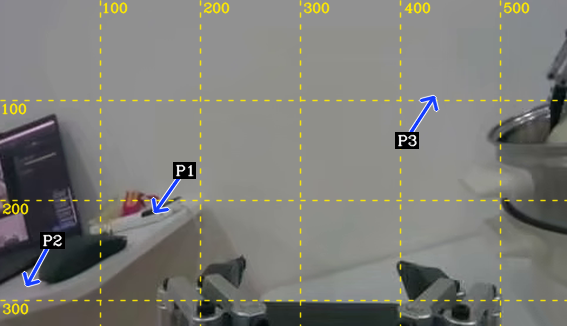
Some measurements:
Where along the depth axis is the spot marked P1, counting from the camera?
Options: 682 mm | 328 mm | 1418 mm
682 mm
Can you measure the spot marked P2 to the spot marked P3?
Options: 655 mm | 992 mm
655 mm
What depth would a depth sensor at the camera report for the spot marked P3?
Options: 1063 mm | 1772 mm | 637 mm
637 mm
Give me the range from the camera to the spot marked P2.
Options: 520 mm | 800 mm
520 mm
